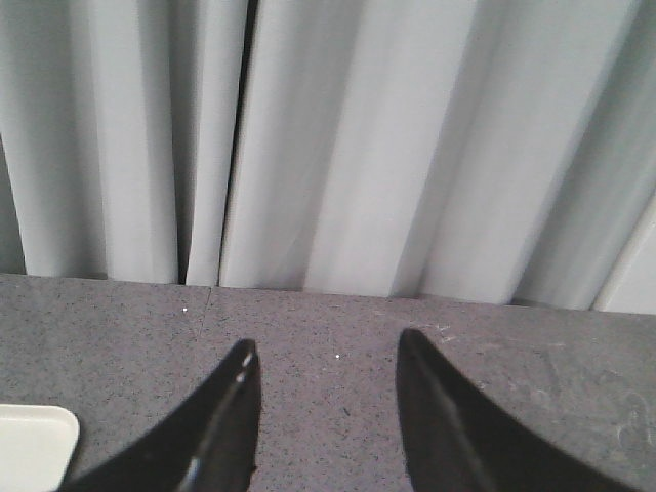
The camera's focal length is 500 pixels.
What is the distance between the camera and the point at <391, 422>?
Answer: I'd say 529 mm.
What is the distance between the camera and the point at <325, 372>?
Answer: I'd say 573 mm.
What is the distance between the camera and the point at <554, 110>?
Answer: I'd say 586 mm.
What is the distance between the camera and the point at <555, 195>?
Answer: I'd say 642 mm.
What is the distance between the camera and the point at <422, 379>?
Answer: I'd say 93 mm.
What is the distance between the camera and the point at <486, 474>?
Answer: I'd say 63 mm.
